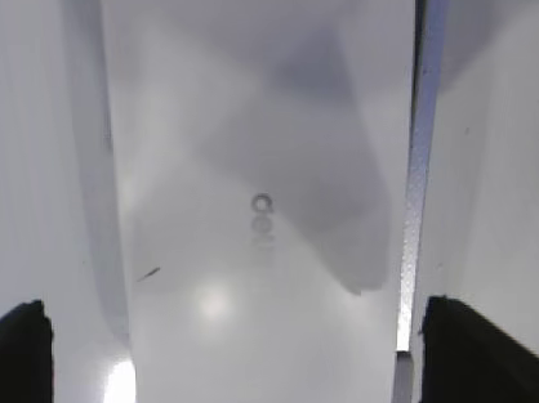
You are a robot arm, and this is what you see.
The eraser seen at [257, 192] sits 35 mm from the gripper's fingertips.
